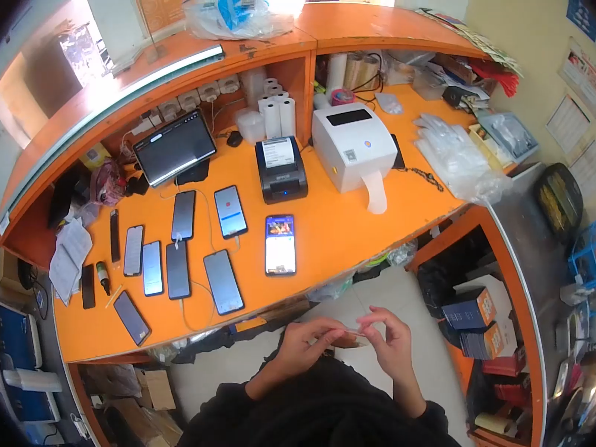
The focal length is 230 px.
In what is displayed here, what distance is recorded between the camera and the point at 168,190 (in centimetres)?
68.2

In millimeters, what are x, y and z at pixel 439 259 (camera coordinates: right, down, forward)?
(852, 221, 1188)

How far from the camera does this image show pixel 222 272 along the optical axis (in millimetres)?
561

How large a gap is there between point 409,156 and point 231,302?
28.47 inches

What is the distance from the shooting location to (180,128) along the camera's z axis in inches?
23.53

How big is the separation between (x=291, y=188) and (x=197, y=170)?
0.337 metres

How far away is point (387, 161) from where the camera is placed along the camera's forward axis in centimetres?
57.9

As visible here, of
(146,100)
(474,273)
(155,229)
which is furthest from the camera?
(474,273)

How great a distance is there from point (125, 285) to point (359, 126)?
83.4 cm

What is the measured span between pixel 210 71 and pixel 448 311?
4.734ft

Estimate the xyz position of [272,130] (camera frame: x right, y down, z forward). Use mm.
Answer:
(-87, -306, 716)

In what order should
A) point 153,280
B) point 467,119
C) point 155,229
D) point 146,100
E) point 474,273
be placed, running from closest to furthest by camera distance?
point 146,100 < point 153,280 < point 155,229 < point 467,119 < point 474,273

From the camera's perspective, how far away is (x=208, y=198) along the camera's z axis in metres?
0.663

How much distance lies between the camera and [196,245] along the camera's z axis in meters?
0.602

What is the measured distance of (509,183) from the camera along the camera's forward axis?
1.915 ft

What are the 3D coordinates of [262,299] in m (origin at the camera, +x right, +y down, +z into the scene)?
(-0.086, 0.185, 0.535)

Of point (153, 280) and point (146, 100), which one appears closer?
point (146, 100)

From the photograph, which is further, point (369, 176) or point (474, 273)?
point (474, 273)

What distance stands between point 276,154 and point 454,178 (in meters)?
0.597

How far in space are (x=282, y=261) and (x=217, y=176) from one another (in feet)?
1.143

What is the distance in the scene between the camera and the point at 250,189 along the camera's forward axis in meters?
0.672

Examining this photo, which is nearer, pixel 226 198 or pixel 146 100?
pixel 146 100

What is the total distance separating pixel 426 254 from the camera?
101.0 centimetres
